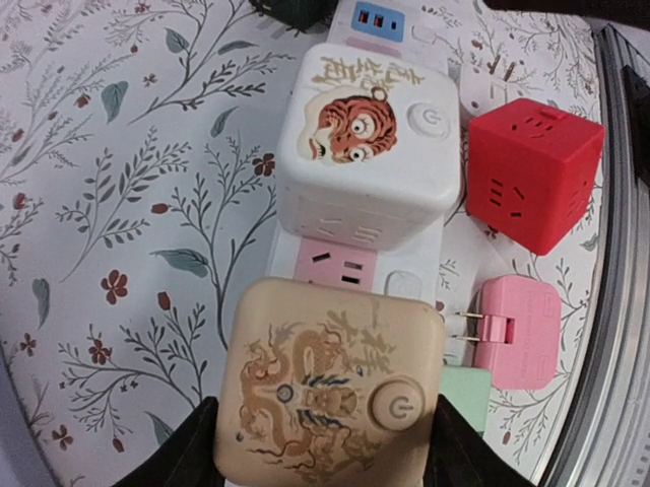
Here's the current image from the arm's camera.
Q: Which is nearer to us in this shot, the surface at (382, 433) or the surface at (623, 223)?
A: the surface at (623, 223)
B: the surface at (382, 433)
A: B
Q: Let me check the distance from the surface at (467, 91) to the surface at (382, 433).
A: 21.5 centimetres
B: 15.0 centimetres
C: 10.5 centimetres
A: A
Q: For this image, determine the depth of the surface at (467, 91).
A: 20.6 centimetres
B: 7.8 centimetres
C: 4.8 centimetres
D: 12.7 centimetres
A: A
Q: which of the surface at (587, 224) and the surface at (33, 282) does the camera see from farther away
A: the surface at (33, 282)
B: the surface at (587, 224)
A: B
Q: Is the surface at (73, 52) out past 40 centimetres from the camera?
A: Yes
B: No
A: B
Q: What is the distance between the camera and the surface at (69, 48)?
A: 2.4 centimetres
B: 19.0 centimetres
C: 9.5 centimetres
D: 4.8 centimetres
A: B
